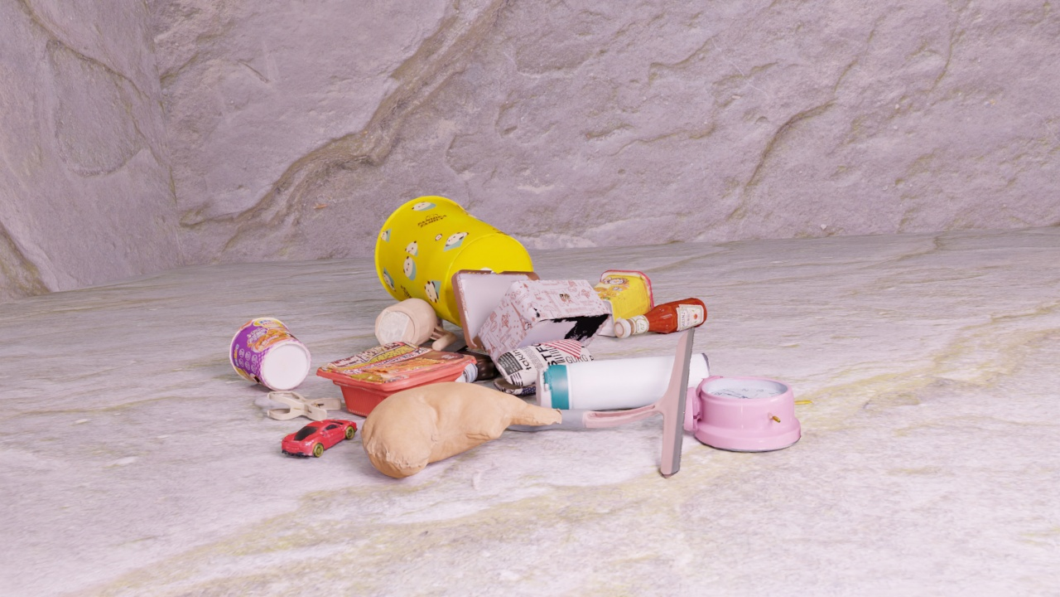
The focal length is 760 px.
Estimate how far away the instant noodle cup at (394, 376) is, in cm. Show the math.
Edge pixels: (346, 408), (473, 358)
True span: about 19.1 cm
Span in the image = sqrt((473 - 346)^2 + (408 - 358)^2) = 136 px
Depth = focal length * true span / span in the image = 760 * 19.1 / 136 = 106.7 cm
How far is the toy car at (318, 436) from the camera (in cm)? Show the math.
Edge pixels: (288, 454), (350, 420)
True span: about 8.6 cm
Span in the image = sqrt((350 - 288)^2 + (454 - 420)^2) = 71 px
Depth = focal length * true span / span in the image = 760 * 8.6 / 71 = 92.1 cm
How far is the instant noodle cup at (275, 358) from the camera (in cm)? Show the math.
Edge pixels: (229, 353), (310, 354)
True span: about 13.1 cm
Span in the image = sqrt((310 - 229)^2 + (354 - 353)^2) = 81 px
Depth = focal length * true span / span in the image = 760 * 13.1 / 81 = 122.9 cm
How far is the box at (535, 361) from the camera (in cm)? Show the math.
Edge pixels: (493, 381), (592, 357)
True span: about 15.0 cm
Span in the image = sqrt((592 - 493)^2 + (381 - 357)^2) = 102 px
Depth = focal length * true span / span in the image = 760 * 15.0 / 102 = 111.8 cm
